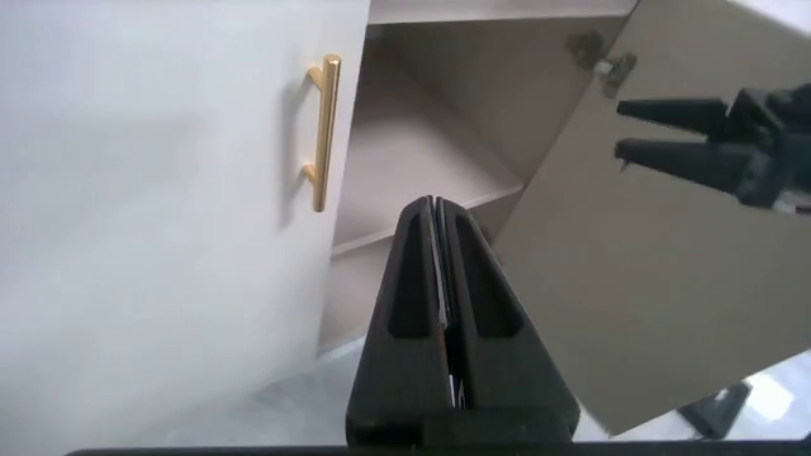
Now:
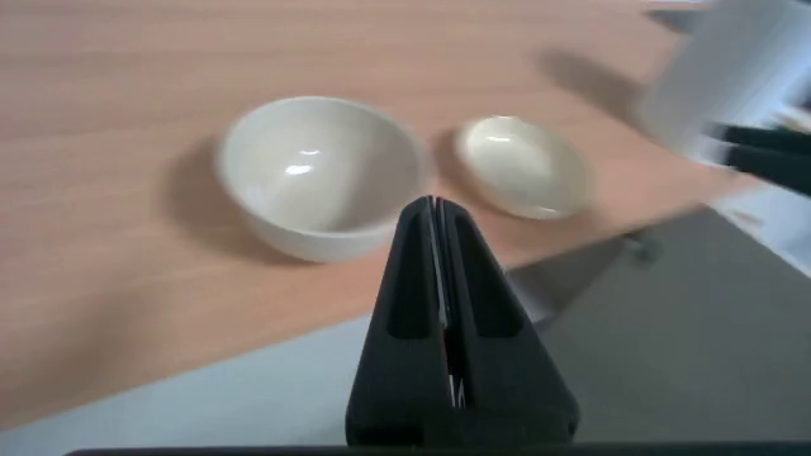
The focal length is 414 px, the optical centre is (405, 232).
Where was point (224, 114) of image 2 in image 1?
out of view
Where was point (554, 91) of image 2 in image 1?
out of view
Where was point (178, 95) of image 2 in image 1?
out of view
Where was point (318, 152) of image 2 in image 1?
out of view
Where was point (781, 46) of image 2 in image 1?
out of view
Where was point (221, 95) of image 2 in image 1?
out of view
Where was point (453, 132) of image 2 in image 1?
out of view
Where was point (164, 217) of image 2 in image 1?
out of view
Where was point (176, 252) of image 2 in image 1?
out of view
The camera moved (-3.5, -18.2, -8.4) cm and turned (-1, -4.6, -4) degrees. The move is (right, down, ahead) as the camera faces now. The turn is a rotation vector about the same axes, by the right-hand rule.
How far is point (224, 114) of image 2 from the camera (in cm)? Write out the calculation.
Match in image 1: out of view, so can't triangulate
Estimated depth ≈ 38.7 cm
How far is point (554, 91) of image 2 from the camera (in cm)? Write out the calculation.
Match in image 1: out of view, so can't triangulate
Estimated depth ≈ 56.8 cm
